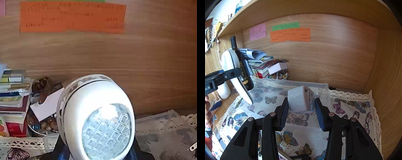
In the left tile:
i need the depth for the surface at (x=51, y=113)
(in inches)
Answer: approx. 12 in
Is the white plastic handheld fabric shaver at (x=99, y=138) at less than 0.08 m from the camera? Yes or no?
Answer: no
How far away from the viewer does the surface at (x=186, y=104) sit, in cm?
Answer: approx. 49 cm
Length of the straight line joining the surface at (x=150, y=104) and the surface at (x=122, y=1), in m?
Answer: approx. 0.28 m
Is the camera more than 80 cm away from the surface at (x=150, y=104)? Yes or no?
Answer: no
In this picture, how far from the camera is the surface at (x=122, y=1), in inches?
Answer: approx. 13 in
